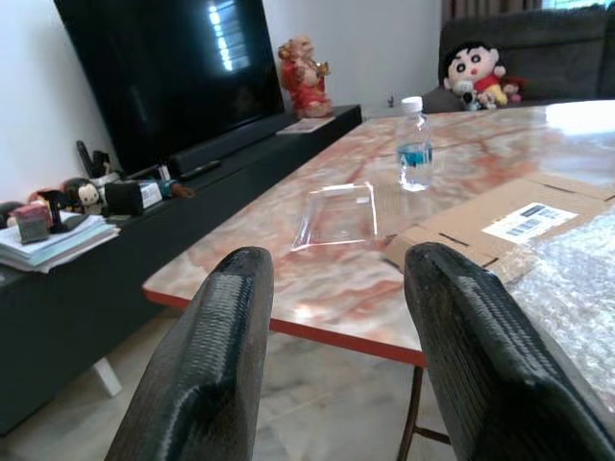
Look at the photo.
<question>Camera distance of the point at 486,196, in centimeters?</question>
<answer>Close to 51.4 centimeters.</answer>
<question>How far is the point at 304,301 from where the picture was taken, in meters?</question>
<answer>It's about 0.401 meters away.</answer>
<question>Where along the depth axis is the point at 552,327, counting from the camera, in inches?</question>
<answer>11.4 inches.</answer>
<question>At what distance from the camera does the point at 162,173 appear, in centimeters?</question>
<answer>About 145.4 centimeters from the camera.</answer>
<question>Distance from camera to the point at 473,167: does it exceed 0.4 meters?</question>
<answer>yes</answer>
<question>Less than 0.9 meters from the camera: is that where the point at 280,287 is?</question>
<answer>yes</answer>
